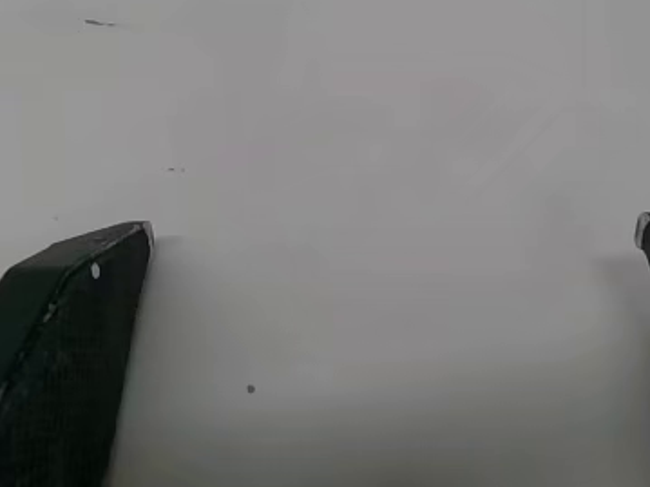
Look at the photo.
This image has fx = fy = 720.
Report the depth value at the spot at pixel (553, 401). Use cm. Digits only.
=> 10.3
How far back from the lens is the spot at pixel (109, 471) (cm)? Digits only.
=> 9.3
Distance from the spot at pixel (399, 428) to the spot at pixel (109, 471) (cm)? Digits only.
=> 3.8
Need the camera-distance difference: the spot at pixel (440, 162) minus the spot at pixel (399, 428). Use cm. Digits only.
=> 2.8
How far does the camera sit from the spot at pixel (464, 305) (cm)? Digits only.
=> 11.1
Does the spot at pixel (158, 180) sit beyond the 20 centimetres mark from the camera?
=> no
What is the depth value of the spot at pixel (346, 471) (cm)? Digits only.
=> 9.6
